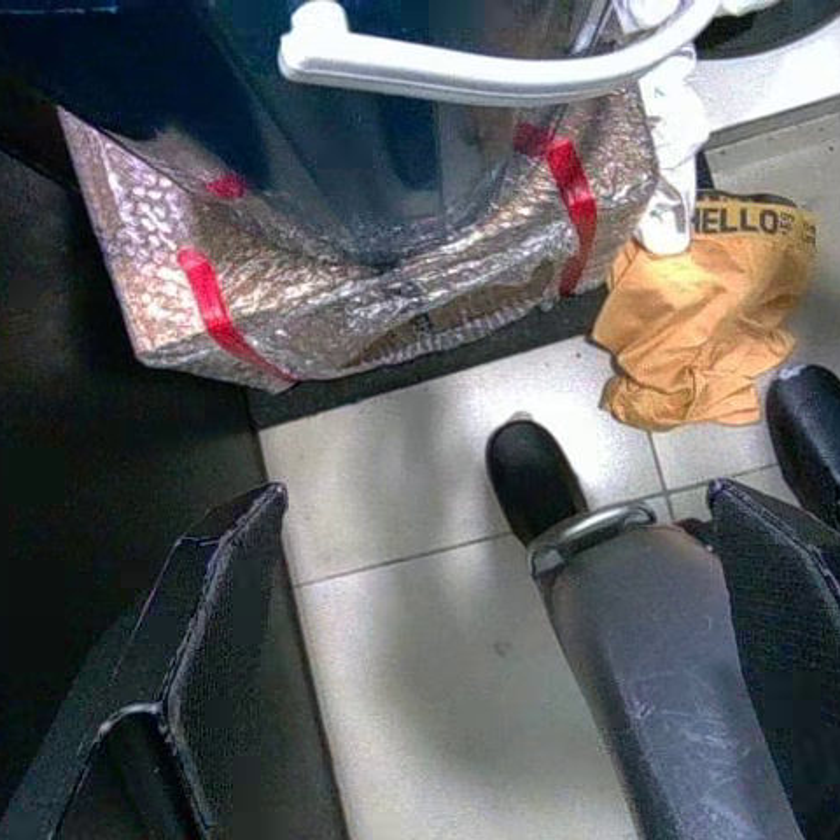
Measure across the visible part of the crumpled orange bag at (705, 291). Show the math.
True size ≈ 20.0 cm
Edge pixels: (669, 428), (731, 194)
Apparent size = √((731 − 669)² + (428 − 194)²) = 242 px
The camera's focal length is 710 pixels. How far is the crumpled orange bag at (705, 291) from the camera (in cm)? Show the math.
Depth = focal length × true size / apparent size = 710 × 20.0 / 242 = 58.7 cm
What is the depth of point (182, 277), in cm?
40.8
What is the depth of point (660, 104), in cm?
56.0
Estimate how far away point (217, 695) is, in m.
0.081
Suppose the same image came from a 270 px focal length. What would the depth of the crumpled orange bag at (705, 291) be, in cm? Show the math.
Depth = focal length × true size / apparent size = 270 × 20.0 / 242 = 22.3 cm
